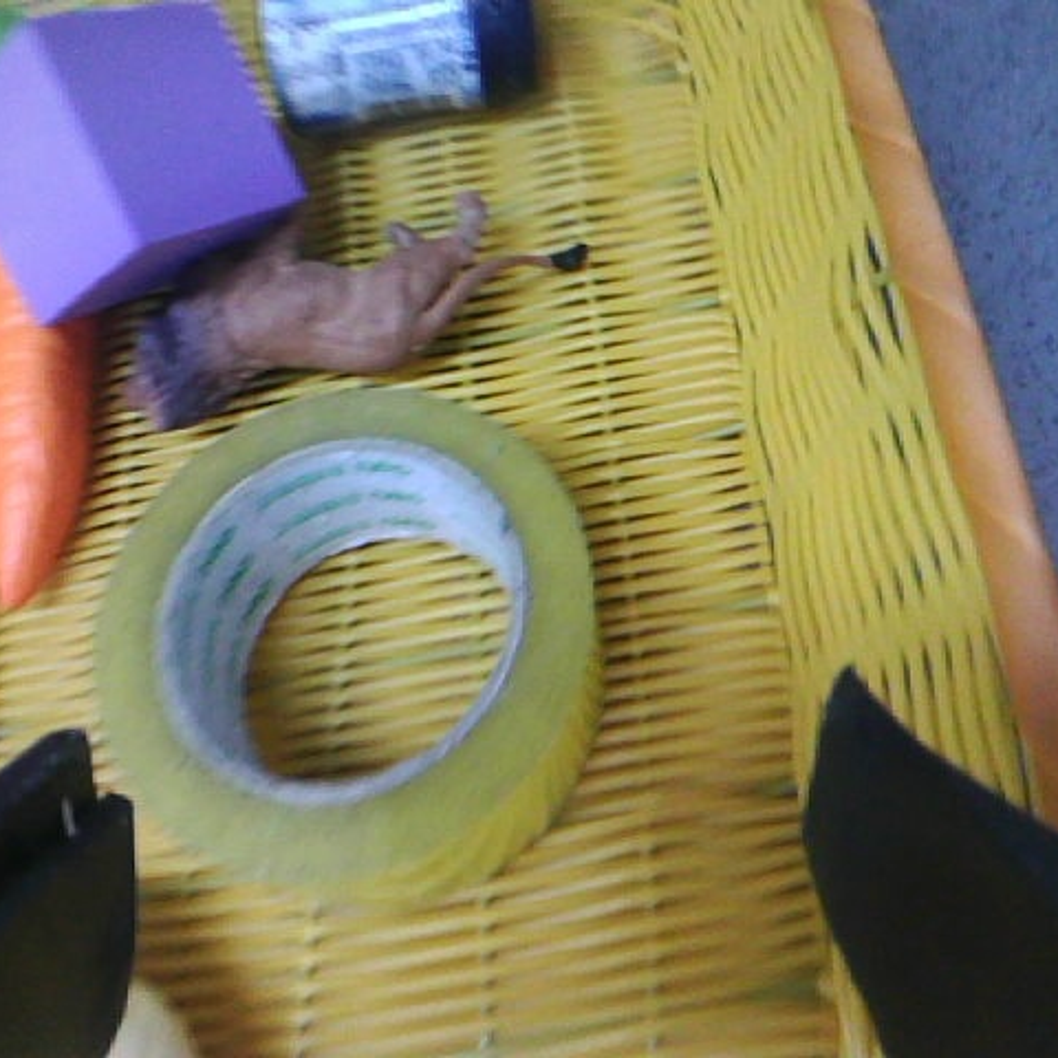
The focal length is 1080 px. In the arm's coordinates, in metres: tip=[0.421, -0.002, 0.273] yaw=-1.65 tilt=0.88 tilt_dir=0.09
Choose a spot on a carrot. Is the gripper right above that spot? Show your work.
Carrot: pixel (36, 364)
Spot straight below the gripper: (605, 956)
Error right in the picture ~ -0.141 m
Error up in the picture ~ 0.156 m
Picture right, in the arm's axes = (cos(yaw), sin(yaw)) = (cos(-1.65), sin(-1.65)) = (-0.079, -0.997)
Picture up, in the arm's axes = (-sin(yaw), cos(yaw)) = (0.997, -0.079)
Move = error right * picture right + error up * picture up = -0.141 * (-0.079, -0.997) + 0.156 * (0.997, -0.079) = (0.167, 0.128) m
Goal = tip + move = (0.421, -0.002) + (0.167, 0.128) = (0.588, 0.126) m
Distance to move = sqrt(0.167**2 + 0.128**2) = 0.210 m
Lined up (within 0.02 m)? 0.210 >= 0.02, so no
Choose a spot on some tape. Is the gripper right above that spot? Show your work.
Tape: pixel (340, 472)
Spot straight below the gripper: (605, 956)
Error right in the picture ~ -0.050 m
Error up in the picture ~ 0.106 m
Picture right, in the arm's axes = (cos(yaw), sin(yaw)) = (cos(-1.65), sin(-1.65)) = (-0.079, -0.997)
Picture up, in the arm's axes = (-sin(yaw), cos(yaw)) = (0.997, -0.079)
Move = error right * picture right + error up * picture up = -0.050 * (-0.079, -0.997) + 0.106 * (0.997, -0.079) = (0.110, 0.041) m
Goal = tip + move = (0.421, -0.002) + (0.110, 0.041) = (0.531, 0.039) m
Distance to move = sqrt(0.110**2 + 0.041**2) = 0.117 m
Lined up (within 0.02 m)? 0.117 >= 0.02, so no
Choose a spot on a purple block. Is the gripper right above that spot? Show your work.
Purple block: pixel (115, 148)
Spot straight below the gripper: (605, 956)
Error right in the picture ~ -0.094 m
Error up in the picture ~ 0.178 m
Picture right, in the arm's axes = (cos(yaw), sin(yaw)) = (cos(-1.65), sin(-1.65)) = (-0.079, -0.997)
Picture up, in the arm's axes = (-sin(yaw), cos(yaw)) = (0.997, -0.079)
Move = error right * picture right + error up * picture up = -0.094 * (-0.079, -0.997) + 0.178 * (0.997, -0.079) = (0.185, 0.080) m
Goal = tip + move = (0.421, -0.002) + (0.185, 0.080) = (0.606, 0.078) m
Distance to move = sqrt(0.185**2 + 0.080**2) = 0.202 m
Lined up (within 0.02 m)? 0.202 >= 0.02, so no
